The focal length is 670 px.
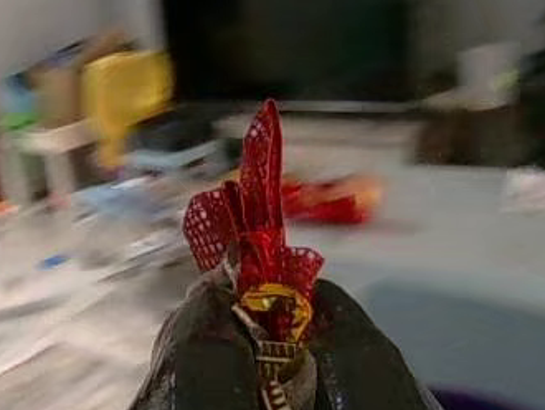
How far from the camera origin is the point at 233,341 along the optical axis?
69mm

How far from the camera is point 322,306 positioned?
0.270 ft

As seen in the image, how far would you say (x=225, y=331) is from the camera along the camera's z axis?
71 mm

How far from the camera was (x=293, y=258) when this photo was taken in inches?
3.38

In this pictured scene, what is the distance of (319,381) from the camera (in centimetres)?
7.0

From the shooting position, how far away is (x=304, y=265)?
0.087 m

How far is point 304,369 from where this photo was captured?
0.072 meters

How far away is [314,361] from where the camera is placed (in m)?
0.072

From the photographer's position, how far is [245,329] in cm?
7.3
